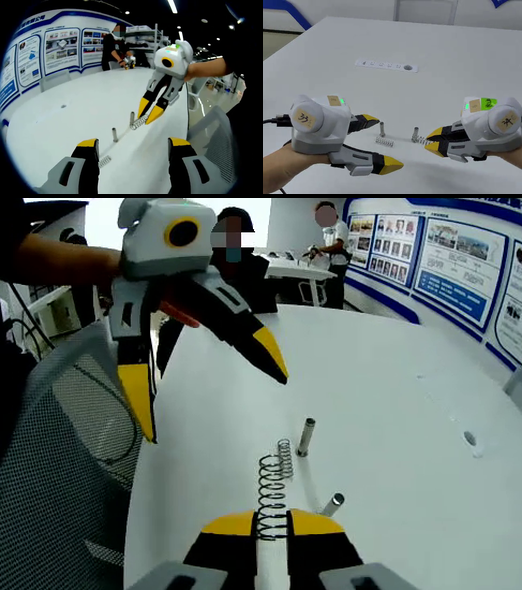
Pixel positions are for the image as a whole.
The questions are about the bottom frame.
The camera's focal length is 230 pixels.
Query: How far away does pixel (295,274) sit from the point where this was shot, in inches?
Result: 78.0
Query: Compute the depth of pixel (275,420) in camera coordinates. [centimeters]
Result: 33.2
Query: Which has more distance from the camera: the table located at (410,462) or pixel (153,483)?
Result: table located at (410,462)
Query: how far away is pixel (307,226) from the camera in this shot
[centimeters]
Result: 363.4
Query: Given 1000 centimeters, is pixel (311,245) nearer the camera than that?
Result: yes
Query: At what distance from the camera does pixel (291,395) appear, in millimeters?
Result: 383
